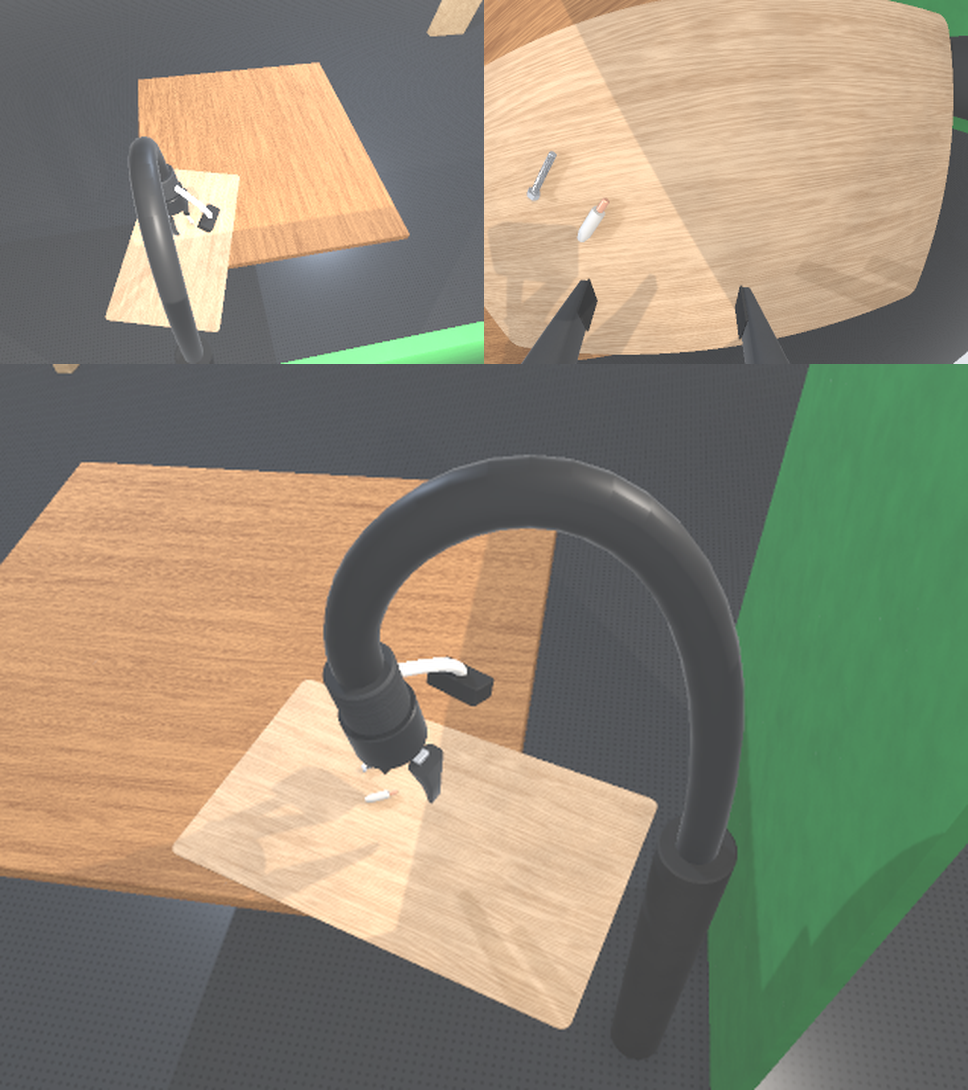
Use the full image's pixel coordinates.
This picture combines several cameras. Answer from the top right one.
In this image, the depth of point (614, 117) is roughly 5.9 inches.
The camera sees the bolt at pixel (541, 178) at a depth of 5.8 inches.
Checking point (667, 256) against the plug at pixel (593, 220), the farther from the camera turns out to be point (667, 256).
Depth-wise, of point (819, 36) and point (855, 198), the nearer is point (819, 36).
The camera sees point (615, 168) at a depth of 6.3 inches.
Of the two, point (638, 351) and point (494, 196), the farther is point (638, 351).
